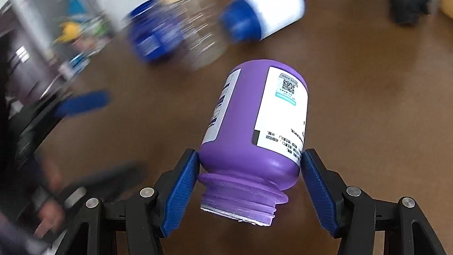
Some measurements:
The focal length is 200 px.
1. How much jaw opening does the purple bottle at (252, 142) require?
[a] 9.7cm [b] 5.4cm
[b]
2. How much distance separates the camera from the purple bottle at (252, 142)?
[a] 9.6cm [b] 13.8cm
[a]
